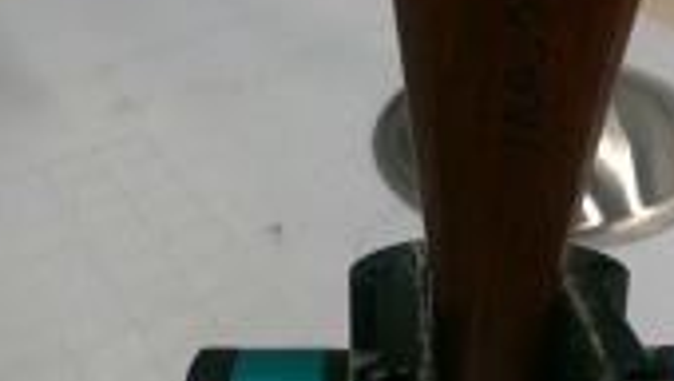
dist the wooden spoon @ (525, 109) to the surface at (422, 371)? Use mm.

24 mm

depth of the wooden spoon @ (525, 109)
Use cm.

Looks like 7.2 cm.

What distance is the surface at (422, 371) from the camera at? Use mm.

76 mm.

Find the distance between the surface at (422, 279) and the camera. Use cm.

Looks like 9.3 cm.

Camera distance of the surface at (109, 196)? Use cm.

Approximately 37.0 cm.

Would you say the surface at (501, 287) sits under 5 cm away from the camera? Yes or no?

no

